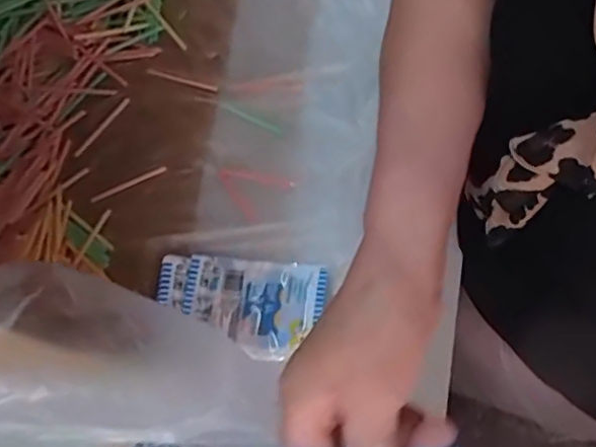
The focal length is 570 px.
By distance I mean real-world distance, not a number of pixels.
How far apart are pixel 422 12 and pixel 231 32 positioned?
0.223 meters

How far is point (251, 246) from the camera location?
17.48 inches

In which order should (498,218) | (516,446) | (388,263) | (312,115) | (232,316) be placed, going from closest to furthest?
(388,263) < (498,218) < (232,316) < (312,115) < (516,446)

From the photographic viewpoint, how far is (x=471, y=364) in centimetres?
46.6

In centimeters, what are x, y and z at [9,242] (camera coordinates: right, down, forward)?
(-21.3, 1.5, 45.6)

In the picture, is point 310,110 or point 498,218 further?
point 310,110

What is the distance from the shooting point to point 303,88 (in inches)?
19.23

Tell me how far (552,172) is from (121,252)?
0.318 meters

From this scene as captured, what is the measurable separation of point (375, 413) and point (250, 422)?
0.176 meters

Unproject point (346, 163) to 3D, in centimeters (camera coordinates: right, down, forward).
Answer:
(4.0, -4.8, 45.6)

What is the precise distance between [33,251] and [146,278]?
8.5 cm

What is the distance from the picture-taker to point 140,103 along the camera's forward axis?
0.494 metres

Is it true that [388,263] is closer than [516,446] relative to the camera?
Yes

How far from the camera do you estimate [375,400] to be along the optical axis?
0.251 m

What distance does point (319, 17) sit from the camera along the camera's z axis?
50.5 cm

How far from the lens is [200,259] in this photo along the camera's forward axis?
1.451 ft

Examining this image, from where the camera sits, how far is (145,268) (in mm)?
447

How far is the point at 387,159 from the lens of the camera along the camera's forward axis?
0.316 metres

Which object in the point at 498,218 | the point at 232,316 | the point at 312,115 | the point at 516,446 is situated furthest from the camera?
the point at 516,446

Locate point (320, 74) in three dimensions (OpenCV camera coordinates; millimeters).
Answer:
(21, -128, 491)

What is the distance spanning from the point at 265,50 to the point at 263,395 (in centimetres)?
28.7

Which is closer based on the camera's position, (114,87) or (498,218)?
(498,218)

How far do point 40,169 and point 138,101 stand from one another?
9.4 cm
